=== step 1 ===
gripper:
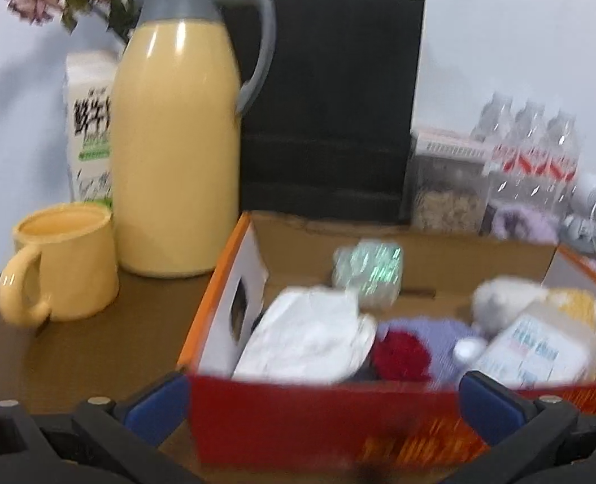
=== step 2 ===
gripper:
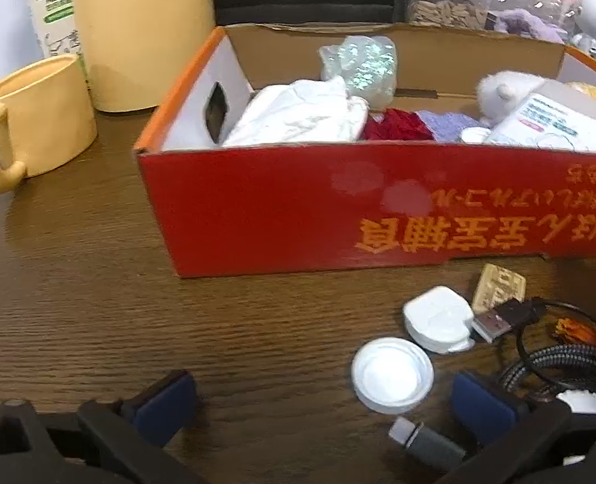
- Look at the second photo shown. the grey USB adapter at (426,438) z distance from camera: 4.8 in
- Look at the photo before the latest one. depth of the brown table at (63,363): 11.0 in
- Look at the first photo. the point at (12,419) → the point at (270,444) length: 5.7 in
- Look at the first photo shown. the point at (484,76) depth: 23.4 in
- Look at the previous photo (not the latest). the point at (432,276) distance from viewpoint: 16.2 in
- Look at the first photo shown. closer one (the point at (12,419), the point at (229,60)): the point at (12,419)
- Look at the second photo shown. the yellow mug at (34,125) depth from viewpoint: 11.1 in
